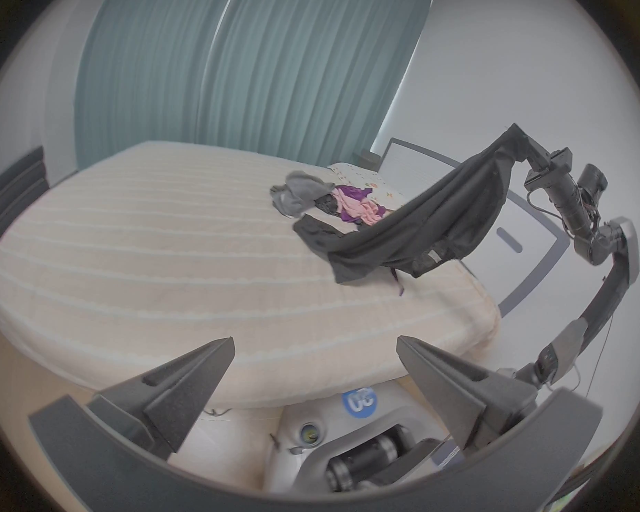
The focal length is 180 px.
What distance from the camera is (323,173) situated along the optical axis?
123.7 cm

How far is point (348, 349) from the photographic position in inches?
11.92

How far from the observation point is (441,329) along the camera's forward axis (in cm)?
41.3

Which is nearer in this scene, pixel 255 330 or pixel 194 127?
pixel 255 330

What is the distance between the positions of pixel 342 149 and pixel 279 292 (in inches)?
70.60

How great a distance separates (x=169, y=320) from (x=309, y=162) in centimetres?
178.5

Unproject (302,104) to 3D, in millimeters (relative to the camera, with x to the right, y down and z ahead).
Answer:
(-144, -1328, 1271)

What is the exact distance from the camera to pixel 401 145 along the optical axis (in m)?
1.220

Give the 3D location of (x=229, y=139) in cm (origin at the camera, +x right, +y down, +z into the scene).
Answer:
(-82.0, -105.6, 132.7)

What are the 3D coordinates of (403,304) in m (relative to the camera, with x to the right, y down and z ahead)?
(0.222, 0.128, 0.441)

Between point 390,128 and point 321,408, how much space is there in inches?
77.94

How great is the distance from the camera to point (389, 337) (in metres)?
0.350

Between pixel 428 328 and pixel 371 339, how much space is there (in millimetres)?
192

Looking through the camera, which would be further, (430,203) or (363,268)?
(363,268)

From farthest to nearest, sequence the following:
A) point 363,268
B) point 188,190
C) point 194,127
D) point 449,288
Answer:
point 194,127 → point 449,288 → point 188,190 → point 363,268

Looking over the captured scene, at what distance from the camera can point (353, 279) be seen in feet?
1.392

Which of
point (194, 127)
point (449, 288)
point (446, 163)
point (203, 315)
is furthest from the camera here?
point (194, 127)

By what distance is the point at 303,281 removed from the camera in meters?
0.395

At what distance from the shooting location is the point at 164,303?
238 millimetres

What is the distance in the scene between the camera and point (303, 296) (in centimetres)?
36.4

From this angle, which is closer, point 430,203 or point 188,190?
point 430,203

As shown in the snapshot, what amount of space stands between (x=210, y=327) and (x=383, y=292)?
0.402 metres

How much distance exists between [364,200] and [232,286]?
0.599m
